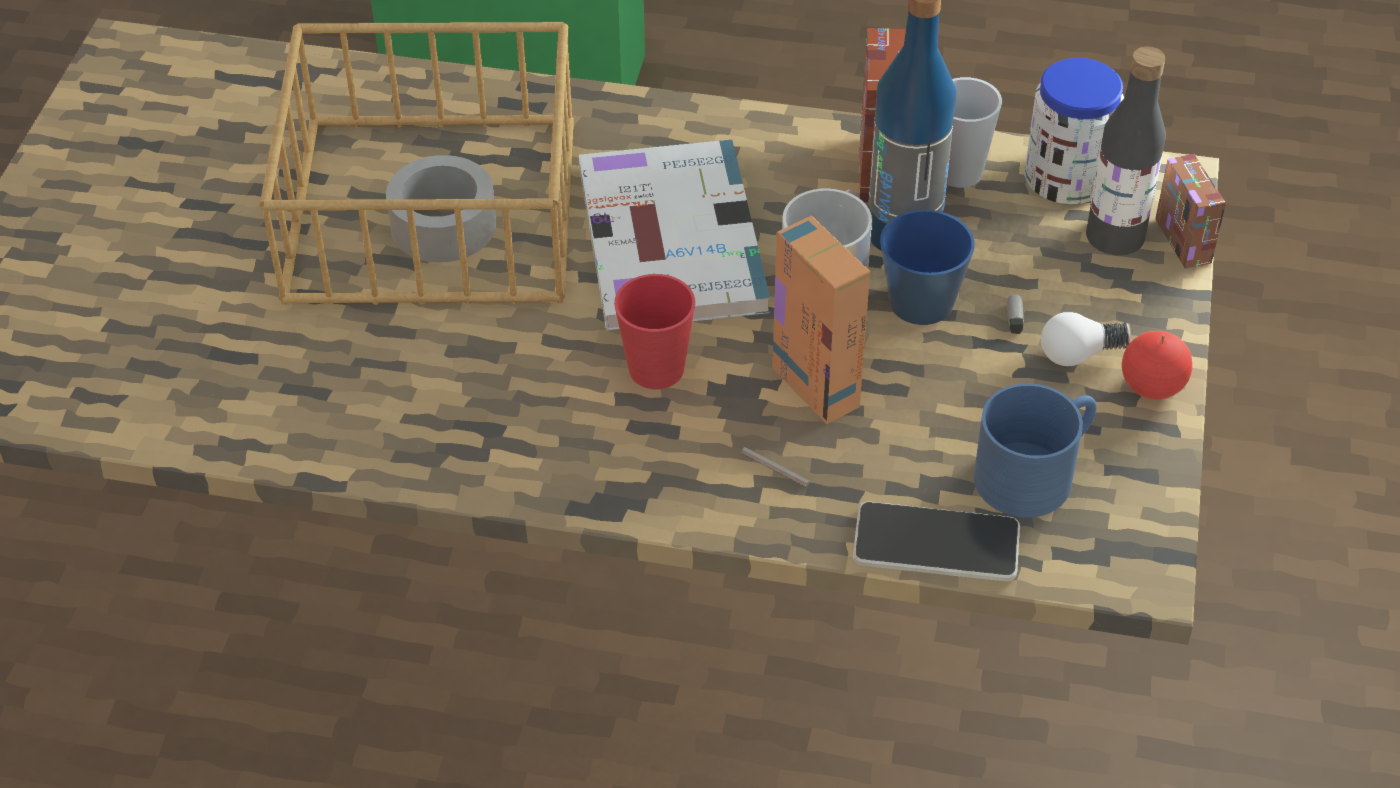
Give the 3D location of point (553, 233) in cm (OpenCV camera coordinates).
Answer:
(-14.0, -15.4, 210.9)

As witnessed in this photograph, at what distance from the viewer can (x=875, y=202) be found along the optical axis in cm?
219.2

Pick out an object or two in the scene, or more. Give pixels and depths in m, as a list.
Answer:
- box [819, 318]: 1.987 m
- plug [1015, 314]: 2.145 m

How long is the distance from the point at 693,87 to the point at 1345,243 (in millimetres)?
1067

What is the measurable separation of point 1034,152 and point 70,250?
98.5 cm

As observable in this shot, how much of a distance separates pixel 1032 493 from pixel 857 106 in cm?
171.7

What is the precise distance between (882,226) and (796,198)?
0.123 metres

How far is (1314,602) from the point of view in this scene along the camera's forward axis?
2.913 metres

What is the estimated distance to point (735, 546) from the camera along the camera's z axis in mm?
1973

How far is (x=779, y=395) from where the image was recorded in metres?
2.095

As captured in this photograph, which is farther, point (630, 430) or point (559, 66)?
point (559, 66)

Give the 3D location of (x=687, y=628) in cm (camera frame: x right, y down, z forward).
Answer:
(-1.6, 30.8, 288.7)

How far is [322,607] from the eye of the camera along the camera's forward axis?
291.1cm

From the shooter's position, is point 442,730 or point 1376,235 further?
point 1376,235

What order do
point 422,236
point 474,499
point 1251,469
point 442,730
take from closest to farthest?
point 474,499
point 422,236
point 442,730
point 1251,469

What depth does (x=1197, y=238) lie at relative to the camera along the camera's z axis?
2180mm

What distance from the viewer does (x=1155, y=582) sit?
1944mm

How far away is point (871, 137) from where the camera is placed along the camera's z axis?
221.0 centimetres
